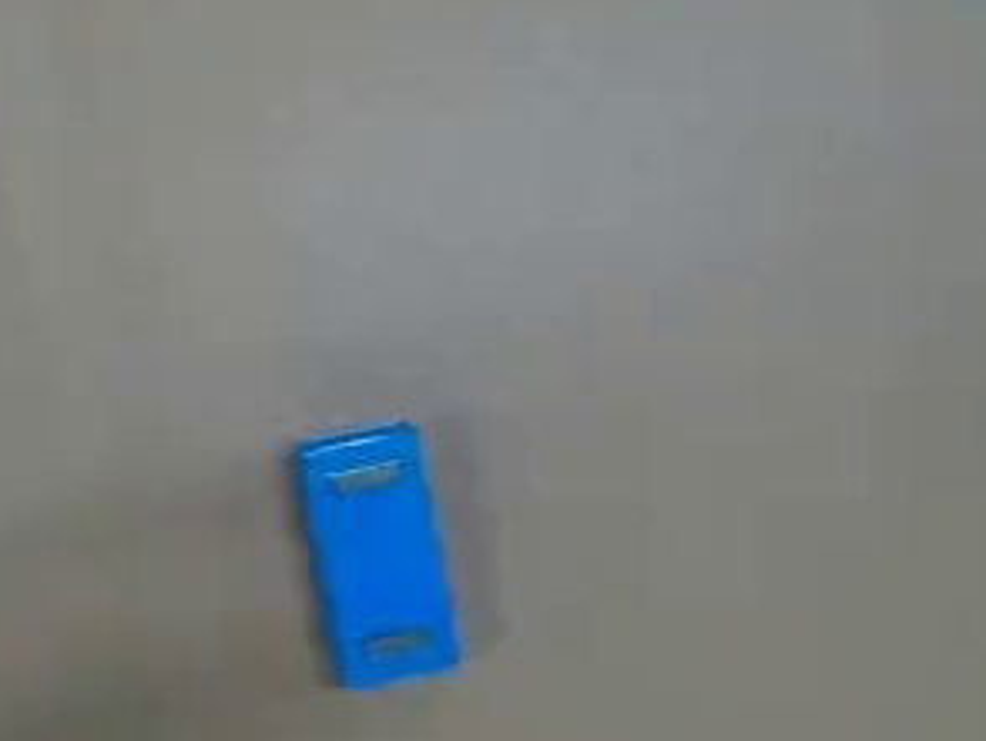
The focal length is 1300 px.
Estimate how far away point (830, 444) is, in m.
0.580
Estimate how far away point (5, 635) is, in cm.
58.1
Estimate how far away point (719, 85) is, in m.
0.570
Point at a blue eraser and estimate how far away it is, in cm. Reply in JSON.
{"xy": [363, 481], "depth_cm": 54.8}
